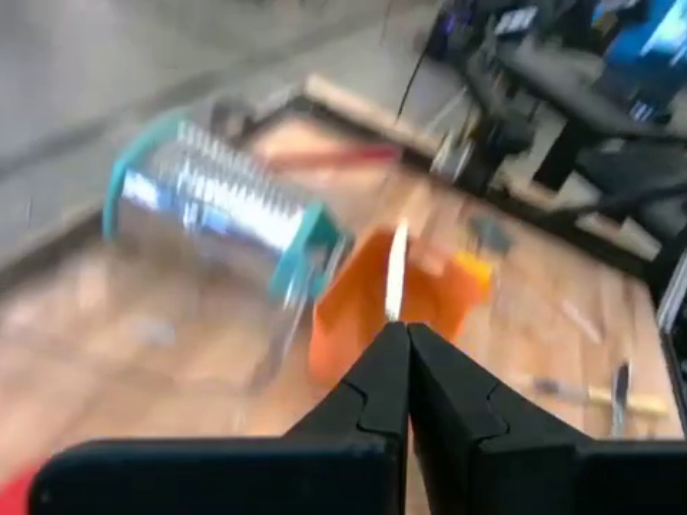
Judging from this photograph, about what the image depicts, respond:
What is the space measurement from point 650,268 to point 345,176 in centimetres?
55.2

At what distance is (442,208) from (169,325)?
43.7cm

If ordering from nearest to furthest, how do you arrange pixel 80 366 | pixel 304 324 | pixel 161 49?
pixel 80 366 → pixel 304 324 → pixel 161 49

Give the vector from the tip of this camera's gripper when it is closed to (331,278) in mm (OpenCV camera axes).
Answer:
(-28, 2, 387)

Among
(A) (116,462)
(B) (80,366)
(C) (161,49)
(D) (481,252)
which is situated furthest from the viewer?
(C) (161,49)

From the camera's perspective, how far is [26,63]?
1.84m

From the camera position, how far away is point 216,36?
234.5cm

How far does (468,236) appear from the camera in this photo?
26.66 inches

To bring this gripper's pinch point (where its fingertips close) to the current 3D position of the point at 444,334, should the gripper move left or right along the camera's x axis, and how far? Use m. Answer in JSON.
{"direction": "right", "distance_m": 0.091}

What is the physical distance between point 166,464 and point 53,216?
1.576ft

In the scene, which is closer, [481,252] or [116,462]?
[116,462]

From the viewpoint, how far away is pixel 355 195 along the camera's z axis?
2.096ft

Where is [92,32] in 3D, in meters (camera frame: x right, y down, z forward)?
(-1.106, -0.995, 2.087)

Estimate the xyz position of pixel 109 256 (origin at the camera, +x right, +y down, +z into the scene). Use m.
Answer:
(-0.214, -0.001, 0.433)

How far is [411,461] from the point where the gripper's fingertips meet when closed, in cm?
32.4

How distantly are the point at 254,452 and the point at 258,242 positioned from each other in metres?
0.45

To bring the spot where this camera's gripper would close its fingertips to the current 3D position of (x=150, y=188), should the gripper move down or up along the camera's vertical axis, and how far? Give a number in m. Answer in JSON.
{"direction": "up", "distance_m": 0.089}

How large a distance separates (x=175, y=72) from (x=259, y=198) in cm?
185.2

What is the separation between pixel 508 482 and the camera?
0.159 feet

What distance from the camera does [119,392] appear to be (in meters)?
0.36

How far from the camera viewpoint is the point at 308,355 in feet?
1.41

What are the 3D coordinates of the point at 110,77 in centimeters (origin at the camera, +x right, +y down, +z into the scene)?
(-94.2, -73.0, 191.8)

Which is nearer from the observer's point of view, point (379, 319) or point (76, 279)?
point (76, 279)

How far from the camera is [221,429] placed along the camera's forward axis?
1.195 ft

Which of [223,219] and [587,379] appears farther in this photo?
[587,379]

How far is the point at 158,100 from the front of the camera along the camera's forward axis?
6.231 ft

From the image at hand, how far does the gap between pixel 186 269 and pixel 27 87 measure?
177.1 cm
